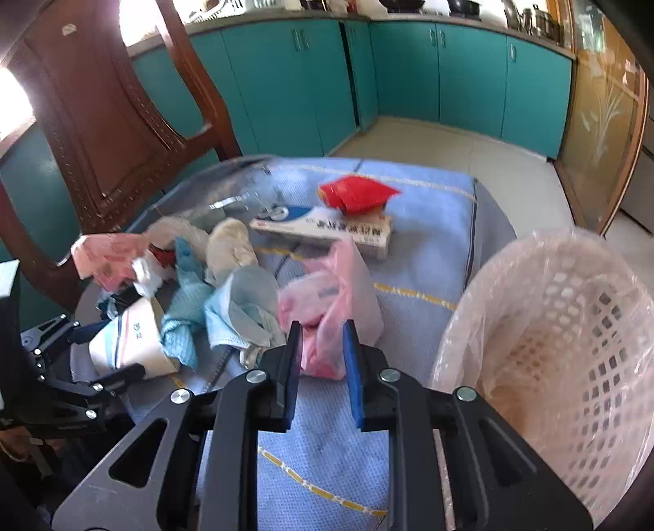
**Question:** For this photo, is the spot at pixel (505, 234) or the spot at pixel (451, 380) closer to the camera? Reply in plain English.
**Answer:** Of the spot at pixel (505, 234) and the spot at pixel (451, 380), the shallower in depth is the spot at pixel (451, 380).

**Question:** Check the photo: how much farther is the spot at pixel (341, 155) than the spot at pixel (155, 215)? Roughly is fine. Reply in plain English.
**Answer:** The offset in depth of the spot at pixel (341, 155) relative to the spot at pixel (155, 215) is 36 inches.

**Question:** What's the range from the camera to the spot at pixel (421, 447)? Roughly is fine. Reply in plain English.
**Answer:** Seen from the camera, the spot at pixel (421, 447) lies at a depth of 2 inches.

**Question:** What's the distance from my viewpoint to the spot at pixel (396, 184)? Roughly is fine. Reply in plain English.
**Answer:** From the look of it, the spot at pixel (396, 184) is 11 inches from the camera.

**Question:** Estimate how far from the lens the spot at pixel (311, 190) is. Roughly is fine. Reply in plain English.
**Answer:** The camera is separated from the spot at pixel (311, 190) by 12 inches.

